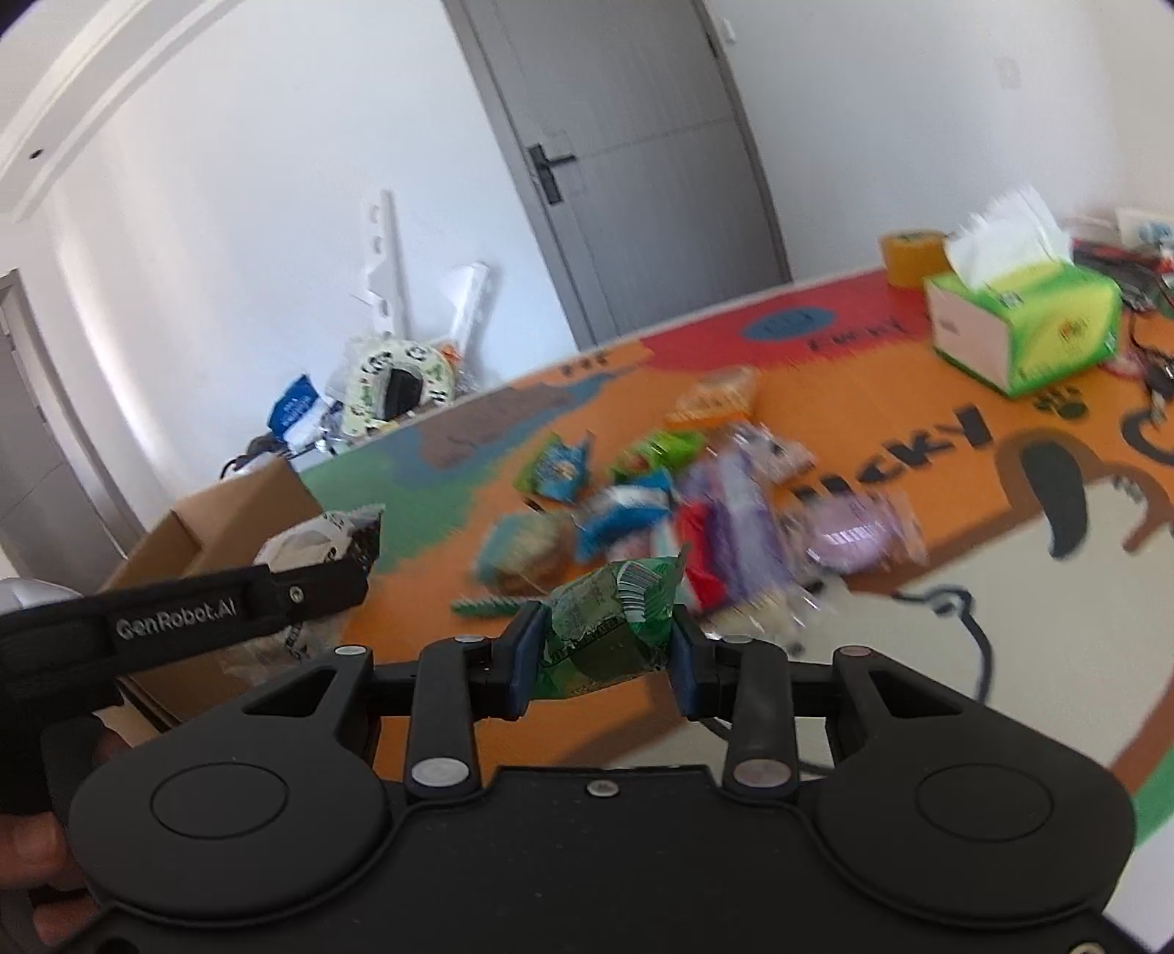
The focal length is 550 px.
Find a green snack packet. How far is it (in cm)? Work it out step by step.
Position in the image: (666, 448)
Endpoints: (616, 461), (705, 445)
Span in pixels = √((705 − 616)² + (461 − 445)²) = 90 px
Real span ≈ 5.5 cm
Depth = focal length × real span ÷ span in pixels = 550 × 5.5 ÷ 90 = 33.6 cm
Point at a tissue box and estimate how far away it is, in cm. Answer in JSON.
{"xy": [1045, 323], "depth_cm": 24.6}
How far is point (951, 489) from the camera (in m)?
0.24
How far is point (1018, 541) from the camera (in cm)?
19.5
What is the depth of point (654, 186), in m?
1.74
